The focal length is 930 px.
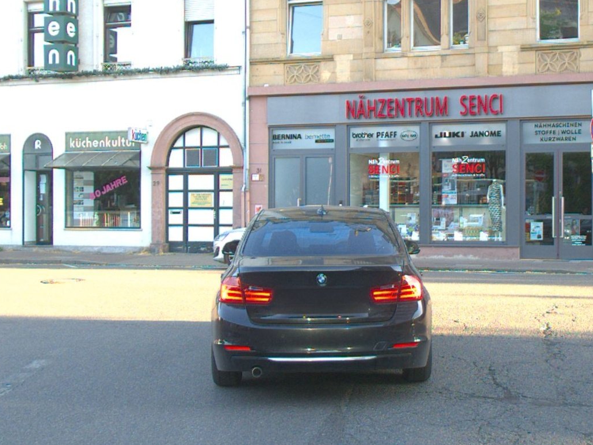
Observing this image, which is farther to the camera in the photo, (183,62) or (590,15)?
(183,62)

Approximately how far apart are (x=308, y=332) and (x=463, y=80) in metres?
18.7

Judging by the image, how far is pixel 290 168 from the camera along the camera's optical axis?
2671 cm

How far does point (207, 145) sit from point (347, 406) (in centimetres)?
2175

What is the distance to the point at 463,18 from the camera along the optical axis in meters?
30.4

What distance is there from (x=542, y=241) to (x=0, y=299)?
58.6 feet

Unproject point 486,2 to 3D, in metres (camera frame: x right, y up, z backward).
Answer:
(5.06, 5.59, -24.32)

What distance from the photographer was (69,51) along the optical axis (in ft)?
93.6

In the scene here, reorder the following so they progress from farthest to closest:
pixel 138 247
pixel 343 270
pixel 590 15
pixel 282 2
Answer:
pixel 138 247 > pixel 282 2 > pixel 590 15 > pixel 343 270

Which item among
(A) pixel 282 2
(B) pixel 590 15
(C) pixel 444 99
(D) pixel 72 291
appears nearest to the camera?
(D) pixel 72 291

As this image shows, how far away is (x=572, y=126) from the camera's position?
77.3 feet

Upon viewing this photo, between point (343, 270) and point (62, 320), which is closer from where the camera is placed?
point (343, 270)

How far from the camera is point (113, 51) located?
29636 mm

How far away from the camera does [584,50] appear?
76.7 feet

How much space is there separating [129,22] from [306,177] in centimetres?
1231

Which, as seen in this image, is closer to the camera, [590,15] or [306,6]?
[590,15]

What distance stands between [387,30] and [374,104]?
174 inches

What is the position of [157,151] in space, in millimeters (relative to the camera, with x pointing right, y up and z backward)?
(-4135, 2030, -28331)

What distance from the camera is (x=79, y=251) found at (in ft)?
96.5

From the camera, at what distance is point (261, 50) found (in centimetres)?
2696

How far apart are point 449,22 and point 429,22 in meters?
6.04

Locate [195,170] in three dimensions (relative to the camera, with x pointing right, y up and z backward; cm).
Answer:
(-301, 147, -2814)

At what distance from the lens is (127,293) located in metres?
15.7
